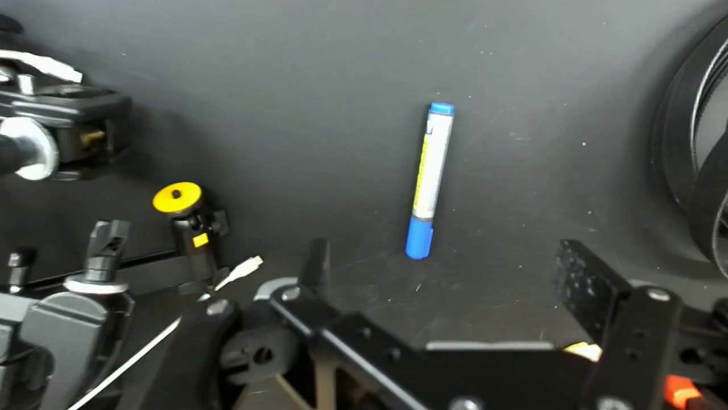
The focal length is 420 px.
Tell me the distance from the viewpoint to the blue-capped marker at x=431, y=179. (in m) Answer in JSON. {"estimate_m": 0.320}
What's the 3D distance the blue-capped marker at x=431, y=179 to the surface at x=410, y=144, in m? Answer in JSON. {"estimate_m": 0.034}
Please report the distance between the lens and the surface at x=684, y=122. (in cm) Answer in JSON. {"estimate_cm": 28.3}
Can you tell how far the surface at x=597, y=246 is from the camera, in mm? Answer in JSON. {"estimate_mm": 359}
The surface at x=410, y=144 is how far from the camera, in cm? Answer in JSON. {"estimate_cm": 33.1}
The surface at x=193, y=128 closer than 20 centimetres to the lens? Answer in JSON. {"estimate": false}
